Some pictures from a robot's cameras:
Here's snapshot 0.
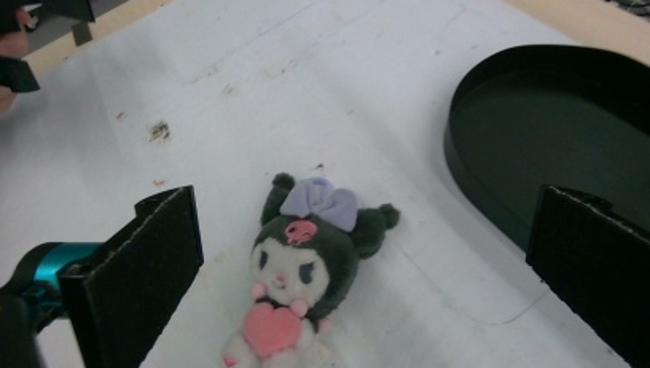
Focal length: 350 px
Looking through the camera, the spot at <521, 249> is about 22.2cm away.
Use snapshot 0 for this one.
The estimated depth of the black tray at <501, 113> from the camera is 27.3cm.
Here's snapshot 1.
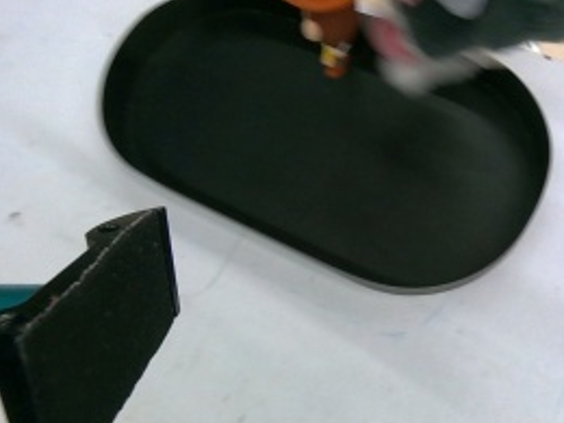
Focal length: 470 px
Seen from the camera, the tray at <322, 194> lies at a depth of 29.6cm.
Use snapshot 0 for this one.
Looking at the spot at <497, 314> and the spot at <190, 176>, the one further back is the spot at <190, 176>.
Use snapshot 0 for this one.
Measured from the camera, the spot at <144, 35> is 39.1cm away.
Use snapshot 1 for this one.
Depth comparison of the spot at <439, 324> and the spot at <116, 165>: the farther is the spot at <116, 165>.
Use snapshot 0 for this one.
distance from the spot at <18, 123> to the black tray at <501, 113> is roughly 46.1cm
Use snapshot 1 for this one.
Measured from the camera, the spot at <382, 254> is 27.4cm away.
